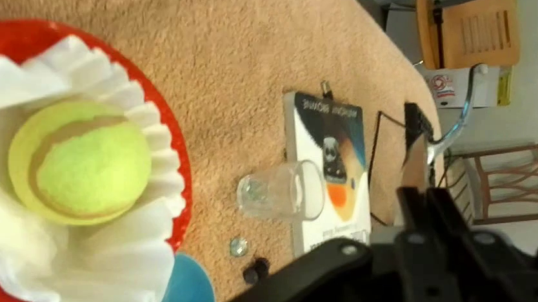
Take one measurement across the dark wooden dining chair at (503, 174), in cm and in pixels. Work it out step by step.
True size ≈ 42.0 cm
Edges: (501, 149), (508, 222)
Apparent size = √((508 - 501)² + (222 - 149)²) = 73 px
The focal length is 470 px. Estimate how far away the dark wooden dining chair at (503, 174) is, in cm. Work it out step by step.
Distance = focal length · true size / apparent size = 470 · 42.0 / 73 = 270.4 cm
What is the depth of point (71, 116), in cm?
22.3
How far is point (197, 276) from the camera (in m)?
0.317
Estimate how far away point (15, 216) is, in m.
0.227
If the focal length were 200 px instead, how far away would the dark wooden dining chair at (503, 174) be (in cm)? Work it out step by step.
Distance = focal length · true size / apparent size = 200 · 42.0 / 73 = 115.1 cm
